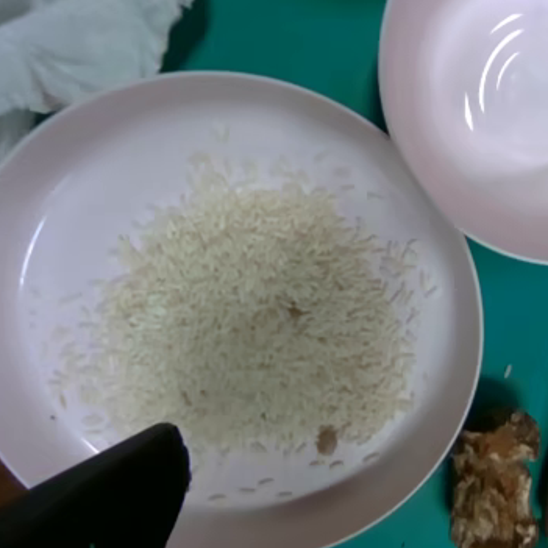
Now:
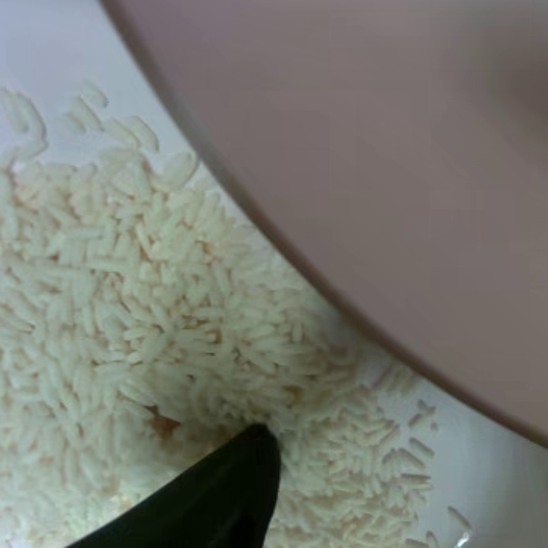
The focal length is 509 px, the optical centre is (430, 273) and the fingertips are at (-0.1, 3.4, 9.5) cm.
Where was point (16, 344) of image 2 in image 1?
[228, 271]
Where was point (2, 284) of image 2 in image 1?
[223, 243]
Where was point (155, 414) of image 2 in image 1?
[292, 306]
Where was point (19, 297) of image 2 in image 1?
[233, 248]
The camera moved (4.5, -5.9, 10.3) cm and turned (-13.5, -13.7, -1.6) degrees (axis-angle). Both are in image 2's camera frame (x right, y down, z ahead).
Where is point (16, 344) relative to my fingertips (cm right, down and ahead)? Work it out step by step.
Match in image 1: (228, 271)
Lens distortion: small
Corrected for the turn = (228, 271) rotated by (13.5, 13.7, 1.6) degrees = (357, 148)
Disparity in x = 357 - 16 = 341 px
Pixels from centre = 357 - 430 = -73 px
Depth = (focal length · move right - pixels from centre · move ahead) / disparity = (509 · 4.5 - (-73) · 10.3) / 341 = (2290.5 - (-751.9)) / 341 = 3042.4 / 341 = 8.9 cm
Right of the camera = (x - centre x) · depth / focal length = (16 - 430) · 8.9 / 509 = -7.2 cm
Down from the camera = (y - centre y) · depth / focal length = (344 - 273) · 8.9 / 509 = 1.2 cm
From the fingertips = (right, down, depth) - fingertips = (-7.2, 1.2, 8.9) - (-0.1, 3.4, 9.5) = (-7.1, -2.2, -0.6) cm
Between the fingers? no
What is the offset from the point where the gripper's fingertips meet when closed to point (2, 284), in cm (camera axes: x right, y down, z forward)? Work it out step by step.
Match in image 1: (223, 243)
Lens distortion: small
Corrected for the turn = (223, 243) rotated by (13.5, 13.7, 1.6) degrees = (352, 120)
Disparity in x = 352 - 2 = 350 px
Pixels from centre = 352 - 430 = -78 px
Depth = (focal length · move right - pixels from centre · move ahead) / disparity = (509 · 4.5 - (-78) · 10.3) / 350 = (2290.5 - (-803.4)) / 350 = 3093.9 / 350 = 8.8 cm
Right of the camera = (x - centre x) · depth / focal length = (2 - 430) · 8.8 / 509 = -7.4 cm
Down from the camera = (y - centre y) · depth / focal length = (284 - 273) · 8.8 / 509 = 0.2 cm
From the fingertips = (right, down, depth) - fingertips = (-7.4, 0.2, 8.8) - (-0.1, 3.4, 9.5) = (-7.3, -3.2, -0.7) cm
Between the fingers? no
